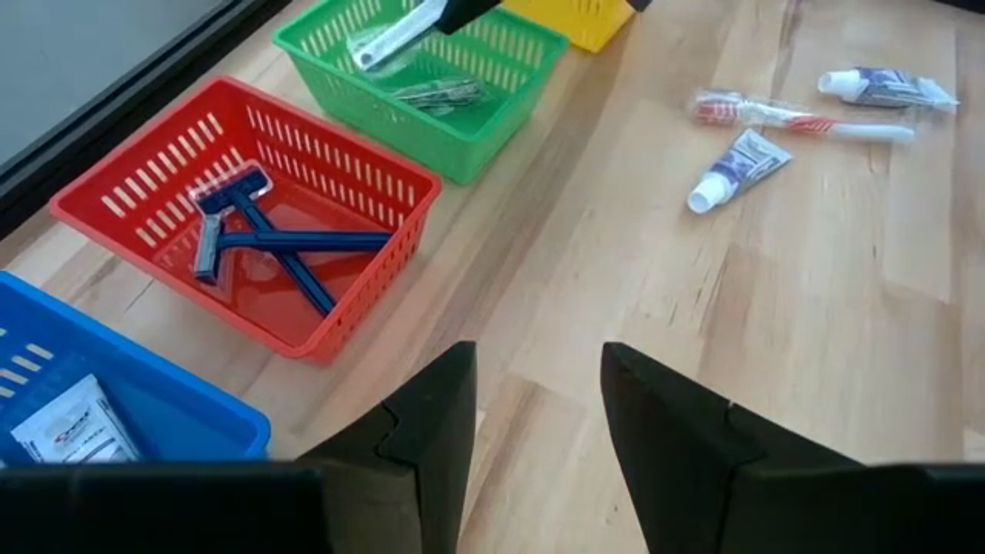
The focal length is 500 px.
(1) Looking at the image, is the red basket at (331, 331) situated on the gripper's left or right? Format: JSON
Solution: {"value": "left"}
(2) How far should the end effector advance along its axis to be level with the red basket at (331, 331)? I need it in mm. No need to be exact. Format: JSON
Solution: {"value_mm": 107}
